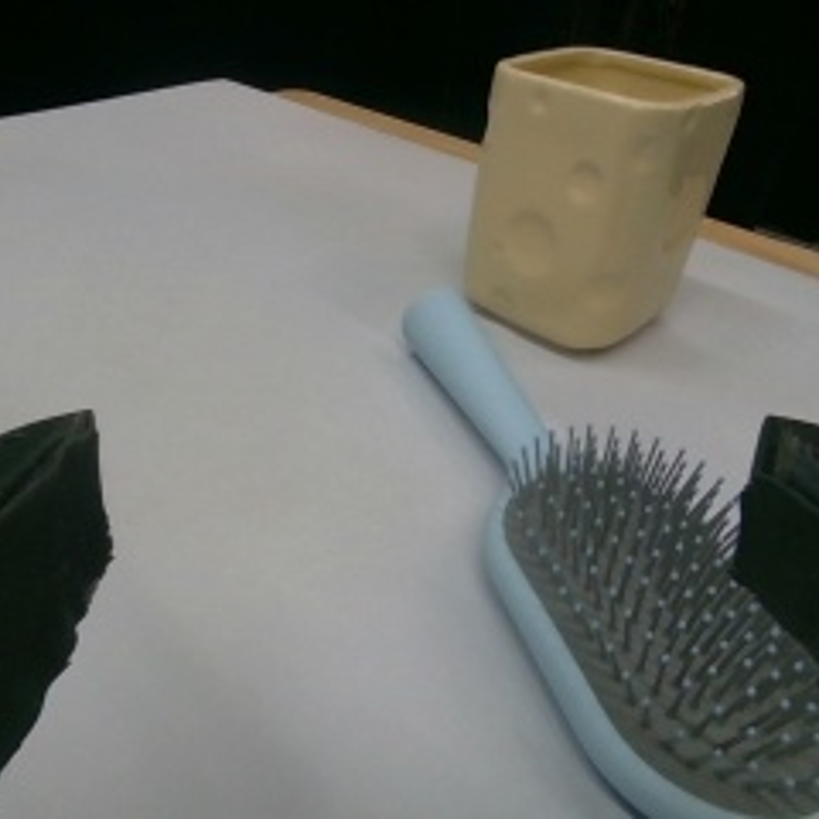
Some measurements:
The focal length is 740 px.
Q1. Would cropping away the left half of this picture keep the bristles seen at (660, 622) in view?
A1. yes

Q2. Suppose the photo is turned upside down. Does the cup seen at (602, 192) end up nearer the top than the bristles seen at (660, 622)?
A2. no

